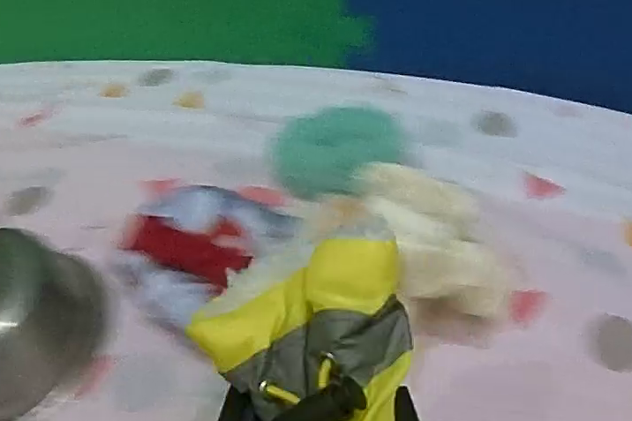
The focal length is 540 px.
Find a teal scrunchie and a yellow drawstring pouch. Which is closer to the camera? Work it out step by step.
Teal scrunchie: at (340, 150), depth ~ 32.0 cm
Yellow drawstring pouch: at (318, 406), depth ~ 9.8 cm
Depths: 9.8 < 32.0
Answer: yellow drawstring pouch
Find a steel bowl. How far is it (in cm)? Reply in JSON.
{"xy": [0, 327], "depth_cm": 21.1}
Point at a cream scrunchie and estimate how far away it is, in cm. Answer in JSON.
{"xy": [441, 238], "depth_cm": 22.2}
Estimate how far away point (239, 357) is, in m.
0.106
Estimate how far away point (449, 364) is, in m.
0.235
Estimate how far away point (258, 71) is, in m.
0.448
